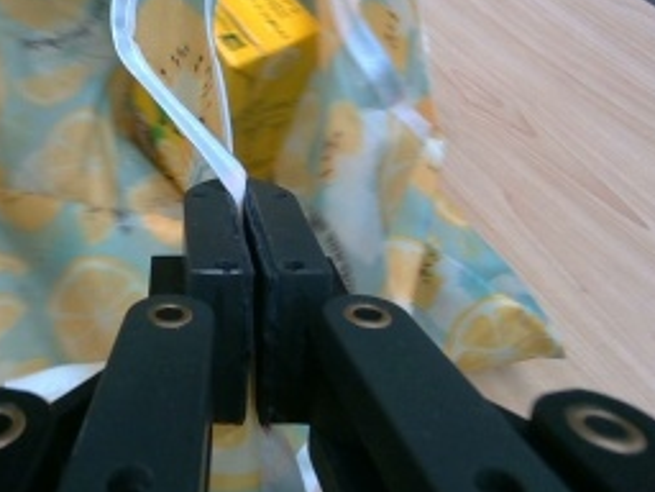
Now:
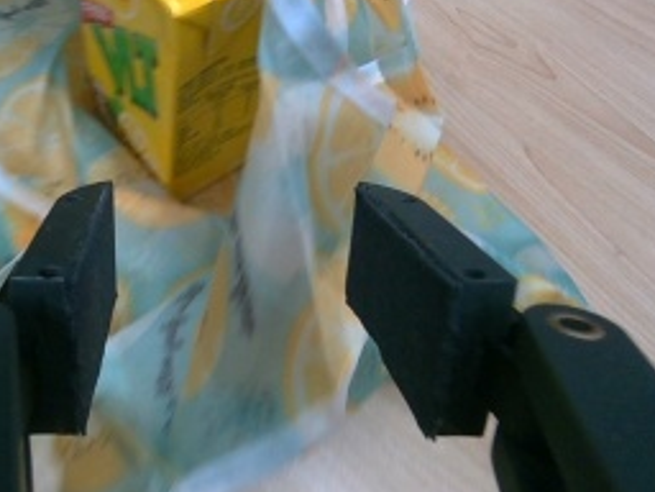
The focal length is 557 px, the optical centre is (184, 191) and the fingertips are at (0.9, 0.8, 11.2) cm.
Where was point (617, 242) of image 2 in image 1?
[582, 281]
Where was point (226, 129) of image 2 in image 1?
[253, 159]
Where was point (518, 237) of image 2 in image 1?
[493, 265]
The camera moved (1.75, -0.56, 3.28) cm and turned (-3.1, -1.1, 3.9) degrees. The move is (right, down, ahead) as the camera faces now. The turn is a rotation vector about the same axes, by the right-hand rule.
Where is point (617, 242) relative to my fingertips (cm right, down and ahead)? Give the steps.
Same point in image 1: (582, 281)
Lens distortion: small
Without the rotation = (582, 281) rotated by (3.1, 1.1, -3.9) degrees = (600, 224)
Shift in y = 224 − 242 = -18 px
Pixels from centre = 224 − 191 = 33 px
Depth = (focal length × move down − pixels from centre × move ahead) / shift = (557 × (-0.56) − 33 × 3.28) / (-18) = (-311.92 − 108.24) / (-18) = -420.16 / (-18) = 23.3 cm
Right of the camera ≈ 18.3 cm
Down from the camera ≈ 2.2 cm
Offset = (right, down, depth) − fingertips = (18.3, 2.2, 23.3) − (0.9, 0.8, 11.2) = (17.4, 1.4, 12.1) cm
Between the fingers? no
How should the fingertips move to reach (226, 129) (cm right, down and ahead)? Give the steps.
Same point in image 1: (253, 159)
Lens distortion: small
Without the rotation = (253, 159) rotated by (3.1, 1.1, -3.9) degrees = (261, 124)
Shift in x = 261 − 226 = 35 px
Pixels from centre = 261 − 184 = 77 px
Depth = (focal length × move right − pixels from centre × move ahead) / shift = (557 × 1.75 − 77 × 3.28) / 35 = (974.75 − 252.56) / 35 = 722.19 / 35 = 20.6 cm
Right of the camera = (x − centre x) × depth / focal length = (226 − 184) × 20.6 / 557 = 1.6 cm
Down from the camera = (y − centre y) × depth / focal length = (129 − 191) × 20.6 / 557 = -2.3 cm
Offset = (right, down, depth) − fingertips = (1.6, -2.3, 20.6) − (0.9, 0.8, 11.2) = (0.7, -3.1, 9.4) cm
Between the fingers? no
